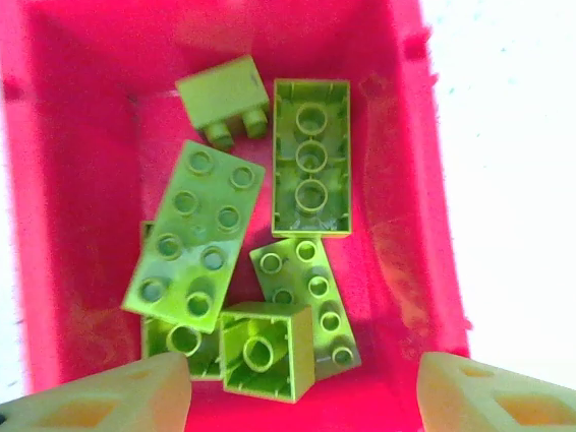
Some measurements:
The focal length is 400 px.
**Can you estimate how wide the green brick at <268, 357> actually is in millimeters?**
37mm

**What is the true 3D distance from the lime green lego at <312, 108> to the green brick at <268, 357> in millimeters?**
102mm

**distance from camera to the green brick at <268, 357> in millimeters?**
156mm

